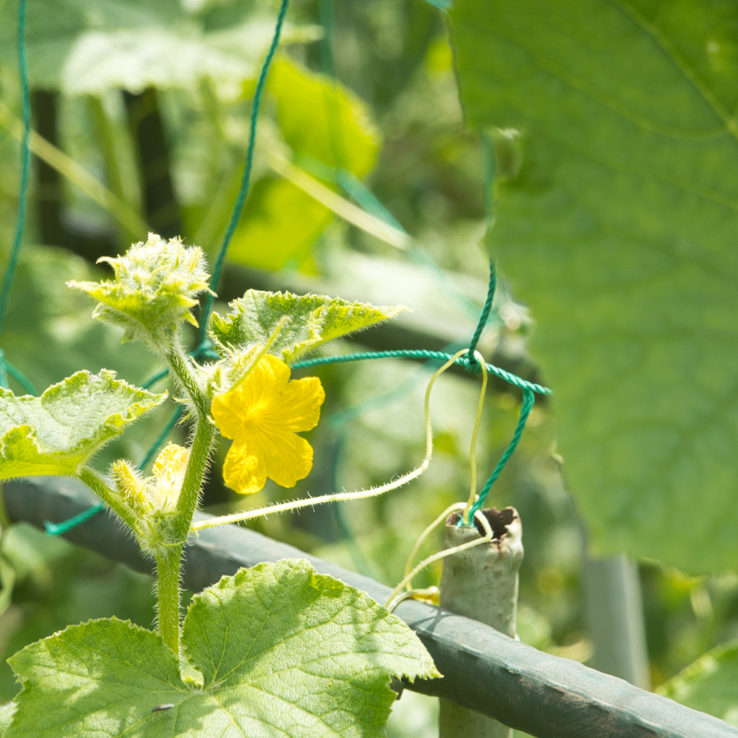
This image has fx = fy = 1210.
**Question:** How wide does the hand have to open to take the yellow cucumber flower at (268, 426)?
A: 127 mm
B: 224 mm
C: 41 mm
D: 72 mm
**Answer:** C

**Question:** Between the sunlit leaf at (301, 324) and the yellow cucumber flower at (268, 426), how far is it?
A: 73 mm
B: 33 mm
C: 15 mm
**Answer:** B

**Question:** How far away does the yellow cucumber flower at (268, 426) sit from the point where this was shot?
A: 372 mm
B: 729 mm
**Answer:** A

